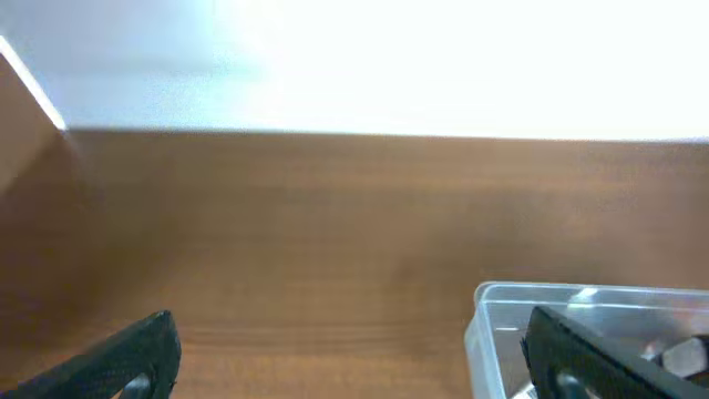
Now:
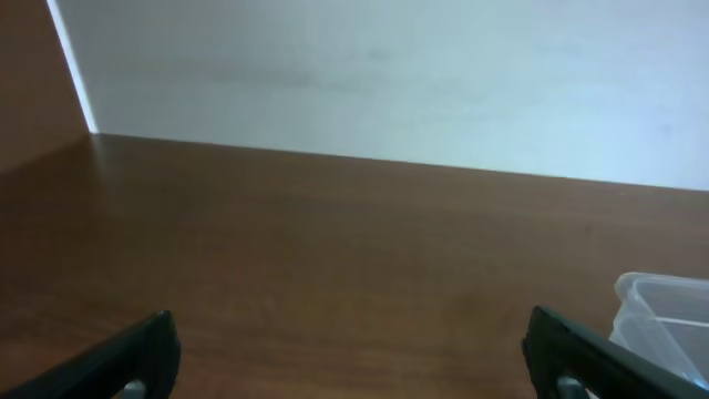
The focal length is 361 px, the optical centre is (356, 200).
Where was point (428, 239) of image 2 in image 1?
[372, 227]
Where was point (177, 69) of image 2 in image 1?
[129, 67]
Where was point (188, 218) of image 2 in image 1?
[179, 228]
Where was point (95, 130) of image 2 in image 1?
[63, 126]
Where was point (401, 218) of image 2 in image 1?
[352, 207]
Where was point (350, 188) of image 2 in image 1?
[309, 176]
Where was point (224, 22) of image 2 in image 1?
[166, 23]
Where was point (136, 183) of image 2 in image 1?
[123, 192]
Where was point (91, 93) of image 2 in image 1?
[47, 93]
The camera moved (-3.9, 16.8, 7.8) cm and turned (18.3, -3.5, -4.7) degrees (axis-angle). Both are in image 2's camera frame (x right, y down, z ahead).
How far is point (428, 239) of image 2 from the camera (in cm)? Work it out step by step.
In image 1: (372, 227)
Lens distortion: small
Without the rotation = (372, 227) rotated by (-18.3, 3.5, 4.7) degrees = (389, 353)
Shift in y = 353 - 239 = 114 px
Pixels from centre = 353 - 200 = 153 px
Depth = (focal length · move down - pixels from centre · move ahead) / shift = (361 · 16.8 - 153 · 7.8) / 114 = (6064.8 - 1193.4) / 114 = 4871.4 / 114 = 42.7 cm
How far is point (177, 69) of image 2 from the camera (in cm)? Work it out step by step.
In image 1: (129, 67)
Lens distortion: small
Without the rotation = (129, 67) rotated by (-18.3, 3.5, 4.7) degrees = (178, 175)
Shift in y = 175 - 69 = 106 px
Pixels from centre = 175 - 200 = -25 px
Depth = (focal length · move down - pixels from centre · move ahead) / shift = (361 · 16.8 - (-25) · 7.8) / 106 = (6064.8 - (-195)) / 106 = 6259.8 / 106 = 59.1 cm
